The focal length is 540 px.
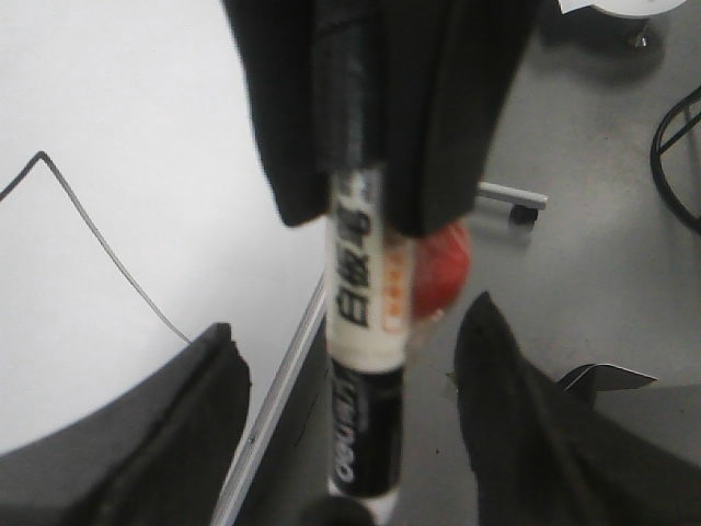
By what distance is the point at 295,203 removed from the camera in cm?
8.4

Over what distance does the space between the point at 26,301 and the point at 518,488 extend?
27.8 centimetres

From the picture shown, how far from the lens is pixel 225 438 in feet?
0.341

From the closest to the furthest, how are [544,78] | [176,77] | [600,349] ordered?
[176,77]
[600,349]
[544,78]

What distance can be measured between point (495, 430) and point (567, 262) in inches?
46.55

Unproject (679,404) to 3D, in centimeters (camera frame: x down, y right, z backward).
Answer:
(18.6, 36.8, -60.6)

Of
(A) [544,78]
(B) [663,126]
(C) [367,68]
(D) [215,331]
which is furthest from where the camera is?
(A) [544,78]

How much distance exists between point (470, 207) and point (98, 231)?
0.912 ft

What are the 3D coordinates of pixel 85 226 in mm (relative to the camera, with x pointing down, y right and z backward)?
(-7, -149, -303)

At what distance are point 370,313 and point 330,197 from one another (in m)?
0.020

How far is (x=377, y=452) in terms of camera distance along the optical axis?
0.322ft

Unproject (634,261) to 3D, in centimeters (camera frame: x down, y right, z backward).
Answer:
(4.8, 60.9, -116.3)

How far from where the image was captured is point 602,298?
113.5 cm

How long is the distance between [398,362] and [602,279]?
119.3cm

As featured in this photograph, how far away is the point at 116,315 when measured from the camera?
313mm

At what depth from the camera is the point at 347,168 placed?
0.246 ft

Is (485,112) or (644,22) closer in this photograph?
(485,112)

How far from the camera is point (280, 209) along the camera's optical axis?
0.277ft

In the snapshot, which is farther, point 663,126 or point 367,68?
point 663,126

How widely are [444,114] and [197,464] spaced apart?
0.068 m

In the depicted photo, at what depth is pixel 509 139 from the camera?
1376 millimetres

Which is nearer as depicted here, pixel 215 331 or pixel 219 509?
pixel 215 331

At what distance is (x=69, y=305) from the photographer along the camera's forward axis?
0.973ft
